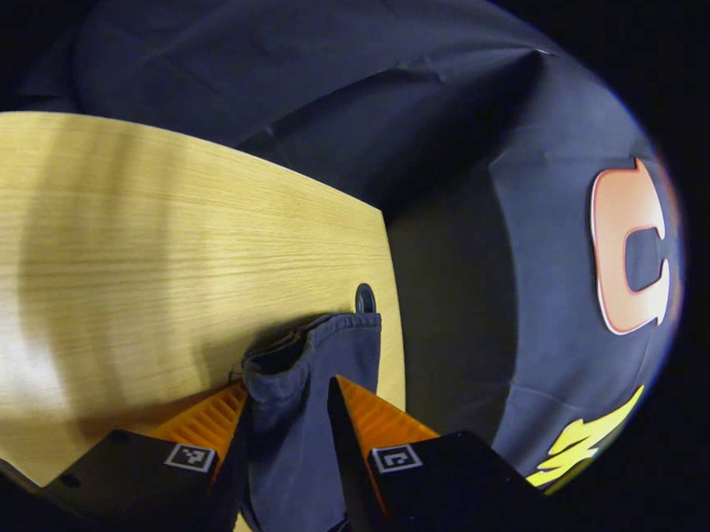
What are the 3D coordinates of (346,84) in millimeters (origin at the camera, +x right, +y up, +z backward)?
(7, 333, -330)

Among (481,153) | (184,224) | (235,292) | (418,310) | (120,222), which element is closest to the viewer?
(120,222)

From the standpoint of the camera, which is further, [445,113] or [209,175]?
[445,113]

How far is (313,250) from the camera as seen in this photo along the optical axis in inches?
9.27

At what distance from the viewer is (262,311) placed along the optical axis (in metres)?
0.167

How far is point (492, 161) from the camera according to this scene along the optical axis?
0.300m

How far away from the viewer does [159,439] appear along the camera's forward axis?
49 millimetres

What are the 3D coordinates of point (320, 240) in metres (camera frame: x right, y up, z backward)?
(-0.033, 0.028, -0.249)

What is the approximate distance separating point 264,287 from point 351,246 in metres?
0.148

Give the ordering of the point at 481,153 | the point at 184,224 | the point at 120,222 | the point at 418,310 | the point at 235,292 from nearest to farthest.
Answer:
the point at 120,222
the point at 184,224
the point at 235,292
the point at 481,153
the point at 418,310

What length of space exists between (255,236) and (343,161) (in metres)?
0.310

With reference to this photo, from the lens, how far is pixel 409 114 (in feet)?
1.140

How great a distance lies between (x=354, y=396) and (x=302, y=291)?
115 millimetres

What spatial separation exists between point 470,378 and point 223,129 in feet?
1.992

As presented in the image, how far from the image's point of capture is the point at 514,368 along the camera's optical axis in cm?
29.9

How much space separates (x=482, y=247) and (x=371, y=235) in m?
0.156

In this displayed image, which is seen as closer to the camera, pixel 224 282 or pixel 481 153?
pixel 224 282

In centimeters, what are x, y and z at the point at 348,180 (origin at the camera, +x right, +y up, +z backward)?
(-0.7, 16.6, -42.7)

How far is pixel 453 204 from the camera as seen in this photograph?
34.5cm

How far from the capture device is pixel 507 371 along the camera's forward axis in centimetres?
30.3

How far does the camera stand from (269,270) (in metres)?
0.181

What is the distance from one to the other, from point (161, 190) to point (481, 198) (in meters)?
0.352

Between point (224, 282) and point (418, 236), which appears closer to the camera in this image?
point (224, 282)
